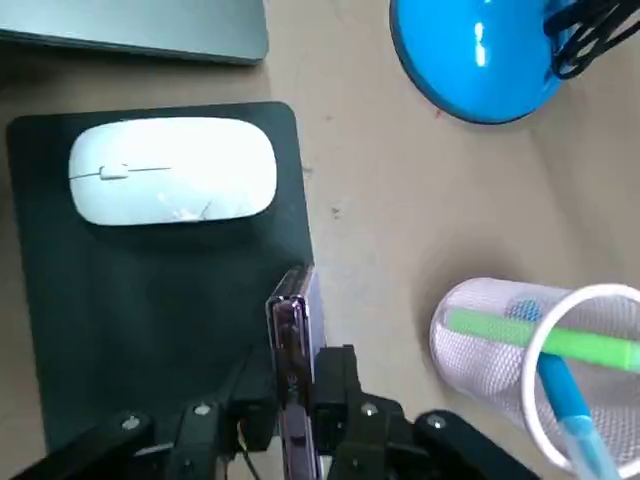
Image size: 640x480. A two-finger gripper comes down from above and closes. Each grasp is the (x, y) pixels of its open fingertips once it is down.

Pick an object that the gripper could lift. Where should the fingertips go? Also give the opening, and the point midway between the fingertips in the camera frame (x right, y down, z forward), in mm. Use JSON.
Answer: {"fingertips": [[175, 109], [182, 243]], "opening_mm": 79, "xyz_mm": [-84, -40, 226]}

